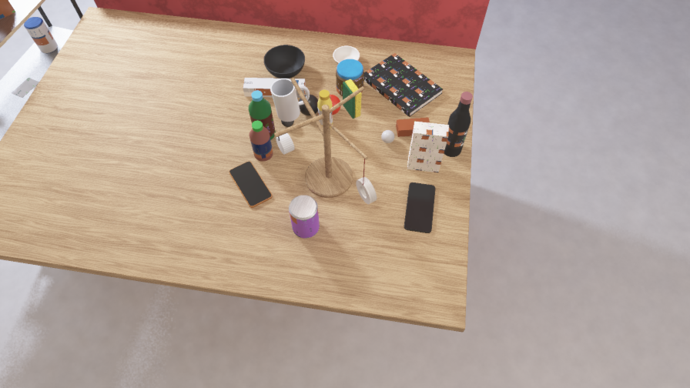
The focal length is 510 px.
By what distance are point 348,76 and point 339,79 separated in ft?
0.112

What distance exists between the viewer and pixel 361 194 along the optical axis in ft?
4.127

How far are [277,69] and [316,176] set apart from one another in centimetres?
46.2

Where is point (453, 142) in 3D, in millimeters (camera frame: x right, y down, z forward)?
(311, -147, 1456)

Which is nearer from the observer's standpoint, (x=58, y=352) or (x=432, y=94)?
(x=432, y=94)

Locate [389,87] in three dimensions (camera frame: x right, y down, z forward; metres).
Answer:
(0.143, -0.344, 1.637)

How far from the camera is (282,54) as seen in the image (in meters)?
1.709

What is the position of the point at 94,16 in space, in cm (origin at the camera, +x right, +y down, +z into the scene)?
(-91.4, -64.7, 184.9)

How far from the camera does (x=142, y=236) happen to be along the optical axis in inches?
53.97

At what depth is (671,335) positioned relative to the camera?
6.894 ft

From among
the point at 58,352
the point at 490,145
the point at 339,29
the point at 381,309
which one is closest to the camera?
the point at 381,309

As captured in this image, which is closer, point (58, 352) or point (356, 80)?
point (356, 80)

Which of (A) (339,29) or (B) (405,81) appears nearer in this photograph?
(B) (405,81)

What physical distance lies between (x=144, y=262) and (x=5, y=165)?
56.6 cm

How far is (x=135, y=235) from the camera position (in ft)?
4.505

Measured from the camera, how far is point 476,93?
281.9cm

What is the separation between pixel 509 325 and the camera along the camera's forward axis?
2124 millimetres

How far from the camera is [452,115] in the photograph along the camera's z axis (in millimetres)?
1398

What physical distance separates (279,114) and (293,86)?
0.319 feet

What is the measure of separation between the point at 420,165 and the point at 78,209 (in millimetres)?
971

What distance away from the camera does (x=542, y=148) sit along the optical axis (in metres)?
2.614

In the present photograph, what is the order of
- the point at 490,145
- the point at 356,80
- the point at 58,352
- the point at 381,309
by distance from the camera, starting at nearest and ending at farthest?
the point at 381,309 < the point at 356,80 < the point at 58,352 < the point at 490,145

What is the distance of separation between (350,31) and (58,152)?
1.047 m
